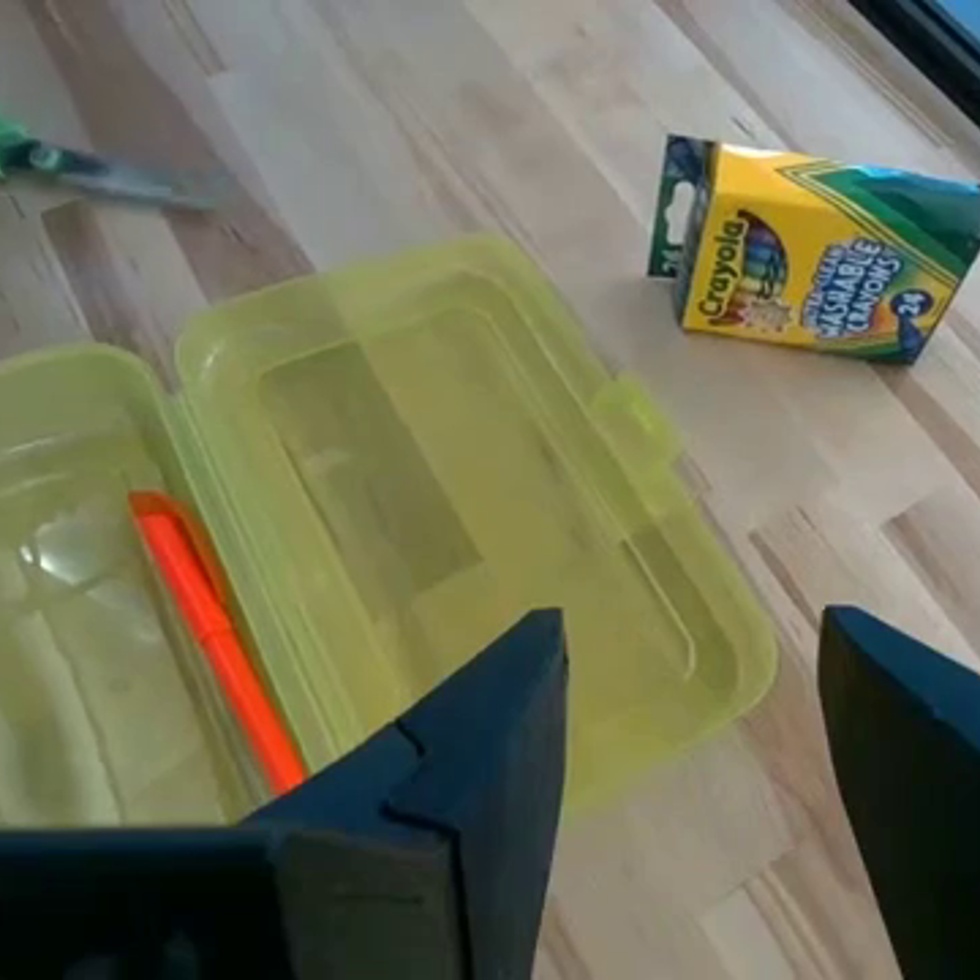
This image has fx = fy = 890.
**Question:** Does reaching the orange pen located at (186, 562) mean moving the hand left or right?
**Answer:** Left.

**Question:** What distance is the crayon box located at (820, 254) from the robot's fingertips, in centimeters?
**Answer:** 24.5 centimeters.

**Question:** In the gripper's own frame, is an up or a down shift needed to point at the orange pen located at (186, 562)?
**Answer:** Down.

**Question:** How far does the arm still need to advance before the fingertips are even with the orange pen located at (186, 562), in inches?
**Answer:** 7.1 inches.

